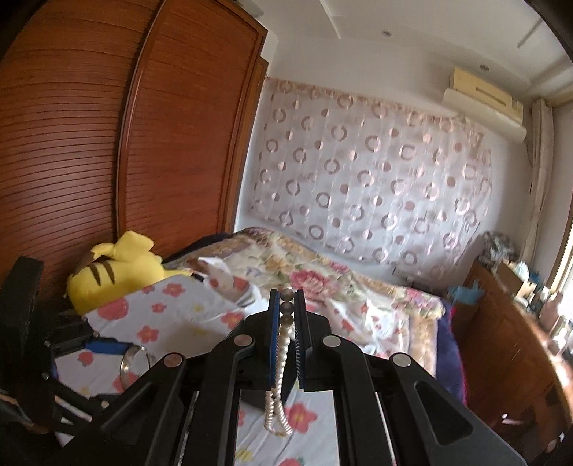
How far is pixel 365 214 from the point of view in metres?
1.945

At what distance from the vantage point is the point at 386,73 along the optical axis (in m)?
1.538

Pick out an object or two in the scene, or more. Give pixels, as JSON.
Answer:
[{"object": "wooden wardrobe", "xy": [87, 140]}, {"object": "long cream bead necklace", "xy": [278, 407]}]

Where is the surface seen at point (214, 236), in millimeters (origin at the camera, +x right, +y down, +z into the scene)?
(-447, 21, 1357)

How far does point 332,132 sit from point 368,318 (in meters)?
1.616

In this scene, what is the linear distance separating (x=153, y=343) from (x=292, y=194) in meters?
1.978

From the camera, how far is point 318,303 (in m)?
0.996

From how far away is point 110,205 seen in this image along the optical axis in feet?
2.320

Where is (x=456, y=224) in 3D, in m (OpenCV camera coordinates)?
(1.494, -0.085, 1.573)

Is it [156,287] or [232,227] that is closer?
[156,287]

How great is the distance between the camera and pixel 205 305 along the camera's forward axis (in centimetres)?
46.2

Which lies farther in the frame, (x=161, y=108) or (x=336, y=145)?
(x=336, y=145)

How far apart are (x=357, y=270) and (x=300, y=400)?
1912mm

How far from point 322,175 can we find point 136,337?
1950 millimetres

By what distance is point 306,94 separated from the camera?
1886mm

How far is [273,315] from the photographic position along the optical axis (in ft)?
0.306

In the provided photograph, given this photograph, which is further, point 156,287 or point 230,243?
point 230,243

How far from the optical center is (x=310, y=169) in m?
2.057
